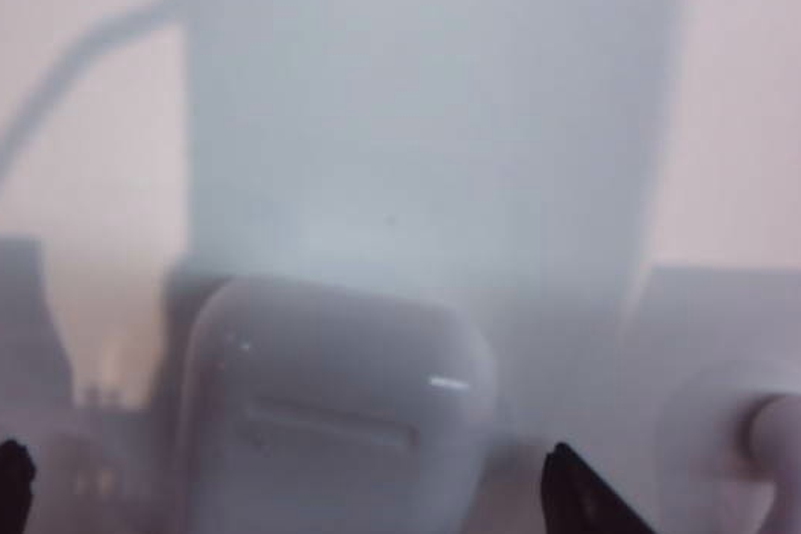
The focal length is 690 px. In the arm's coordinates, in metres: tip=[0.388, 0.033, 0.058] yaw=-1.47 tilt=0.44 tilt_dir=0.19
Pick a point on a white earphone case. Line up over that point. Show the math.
White earphone case: pixel (334, 447)
Where the gripper would land: (290, 469)
Gap right in the picture: about 0.006 m
Gap up in the picture: about 0.004 m
Picture right, in the arm's axes = (cos(yaw), sin(yaw)) = (cos(-1.47), sin(-1.47)) = (0.101, -0.995)
Picture up, in the arm's axes = (-sin(yaw), cos(yaw)) = (0.995, 0.101)
Move = gap right * picture right + gap up * picture up = 0.006 * (0.101, -0.995) + 0.004 * (0.995, 0.101) = (0.005, -0.006) m
Target = tip + move = (0.388, 0.033) + (0.005, -0.006) = (0.393, 0.027) m
Distance to move = sqrt(0.005^2 + (-0.006)^2) = 0.008 m
Lined up to begin with (within 0.02 m)? 0.008 < 0.02, so yes
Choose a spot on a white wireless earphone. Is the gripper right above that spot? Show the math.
White wireless earphone: pixel (789, 453)
Where the gripper would land: (290, 469)
Gap right in the picture: about 0.073 m
Gap up in the picture: about 0.000 m
Picture right, in the arm's axes = (cos(yaw), sin(yaw)) = (cos(-1.47), sin(-1.47)) = (0.101, -0.995)
Picture up, in the arm's axes = (-sin(yaw), cos(yaw)) = (0.995, 0.101)
Move = gap right * picture right + gap up * picture up = 0.073 * (0.101, -0.995) + 0.000 * (0.995, 0.101) = (0.007, -0.073) m
Target = tip + move = (0.388, 0.033) + (0.007, -0.073) = (0.395, -0.040) m
Distance to move = sqrt(0.007^2 + (-0.073)^2) = 0.073 m
Lined up (within 0.02 m)? 0.073 >= 0.02, so no
